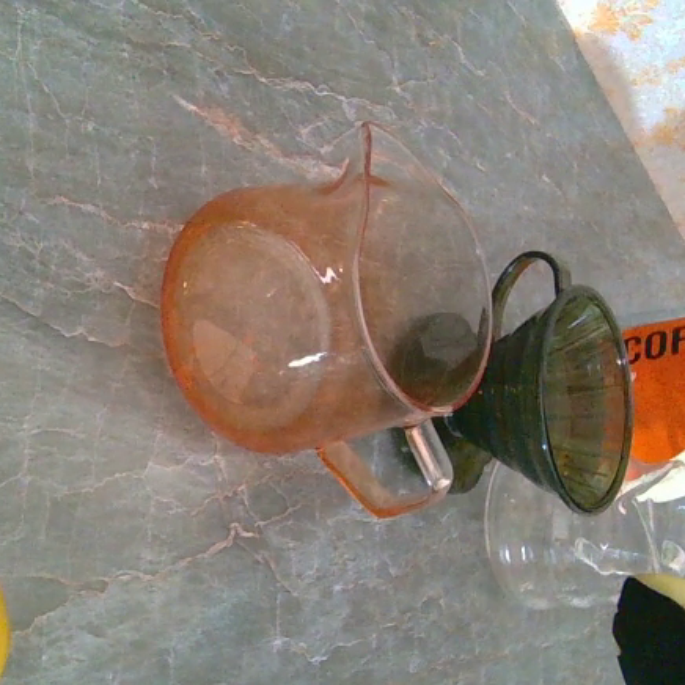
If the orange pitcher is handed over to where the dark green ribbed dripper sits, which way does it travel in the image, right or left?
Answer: right
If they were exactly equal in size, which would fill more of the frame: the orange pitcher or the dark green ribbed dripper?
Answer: the orange pitcher
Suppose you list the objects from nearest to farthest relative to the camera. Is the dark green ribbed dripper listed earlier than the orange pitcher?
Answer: no
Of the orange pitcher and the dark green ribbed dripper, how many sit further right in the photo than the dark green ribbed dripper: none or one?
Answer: none
